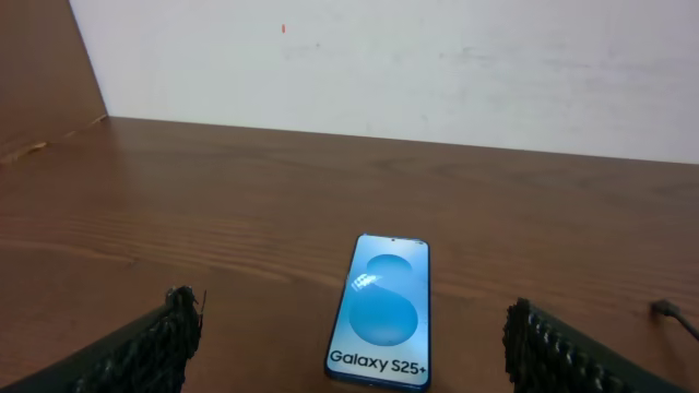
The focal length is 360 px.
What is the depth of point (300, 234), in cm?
38.0
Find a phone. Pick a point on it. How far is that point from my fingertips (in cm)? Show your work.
Where the fingertips would meet: pixel (348, 322), depth ≈ 9.5 cm
Phone: pixel (379, 356), depth ≈ 25.2 cm
Forward = object depth − fingertip depth = 25.2 − 9.5 = 15.7 cm
Right of the fingertips ≈ 2.0 cm
Down from the fingertips ≈ 8.0 cm
Distance = √(forward² + right² + down²) = √(15.7² + 2.0² + 8.0²) = 17.7 cm
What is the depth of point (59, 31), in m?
0.554
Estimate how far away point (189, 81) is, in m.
0.602
